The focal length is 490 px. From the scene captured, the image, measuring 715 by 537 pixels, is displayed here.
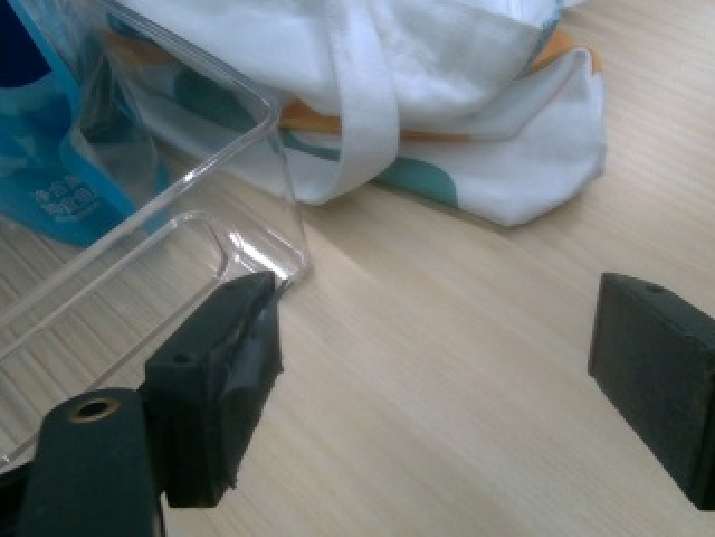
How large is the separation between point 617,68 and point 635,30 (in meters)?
0.040

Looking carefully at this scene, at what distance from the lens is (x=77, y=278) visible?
0.214 meters

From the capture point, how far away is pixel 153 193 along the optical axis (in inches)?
9.14

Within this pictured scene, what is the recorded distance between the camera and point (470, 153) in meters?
0.208

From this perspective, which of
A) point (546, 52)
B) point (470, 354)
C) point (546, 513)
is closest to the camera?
point (546, 513)

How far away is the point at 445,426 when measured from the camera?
0.167 m

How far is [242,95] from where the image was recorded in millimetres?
195

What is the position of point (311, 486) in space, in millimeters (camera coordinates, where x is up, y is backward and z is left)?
(-72, -160, 15)

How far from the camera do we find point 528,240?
0.670ft

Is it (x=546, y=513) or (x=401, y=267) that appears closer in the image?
(x=546, y=513)

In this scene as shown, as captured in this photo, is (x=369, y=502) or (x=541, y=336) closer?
(x=369, y=502)

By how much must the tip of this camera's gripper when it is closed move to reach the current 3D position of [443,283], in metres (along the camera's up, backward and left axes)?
(0.001, -0.085, -0.019)

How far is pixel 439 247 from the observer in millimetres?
207

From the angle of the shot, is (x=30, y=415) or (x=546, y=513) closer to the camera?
(x=546, y=513)

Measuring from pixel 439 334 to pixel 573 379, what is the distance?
5.1 centimetres

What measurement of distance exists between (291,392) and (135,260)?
0.313 feet

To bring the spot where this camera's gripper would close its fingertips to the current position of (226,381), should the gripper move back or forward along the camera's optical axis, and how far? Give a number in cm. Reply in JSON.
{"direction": "back", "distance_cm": 3.8}

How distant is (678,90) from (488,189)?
13.8 cm

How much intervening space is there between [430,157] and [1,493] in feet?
0.604

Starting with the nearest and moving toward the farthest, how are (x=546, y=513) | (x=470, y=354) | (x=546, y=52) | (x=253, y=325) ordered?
(x=253, y=325)
(x=546, y=513)
(x=470, y=354)
(x=546, y=52)

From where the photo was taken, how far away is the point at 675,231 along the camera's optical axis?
0.200 m

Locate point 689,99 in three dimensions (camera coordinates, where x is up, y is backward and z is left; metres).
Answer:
(0.089, -0.243, -0.175)

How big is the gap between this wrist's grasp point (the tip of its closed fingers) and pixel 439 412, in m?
0.074

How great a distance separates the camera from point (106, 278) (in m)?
0.213

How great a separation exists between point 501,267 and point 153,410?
158mm

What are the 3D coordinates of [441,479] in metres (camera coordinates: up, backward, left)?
(-0.069, -0.157, -0.028)

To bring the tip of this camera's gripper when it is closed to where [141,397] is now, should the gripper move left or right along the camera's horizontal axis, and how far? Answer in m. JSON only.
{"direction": "left", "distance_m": 0.046}
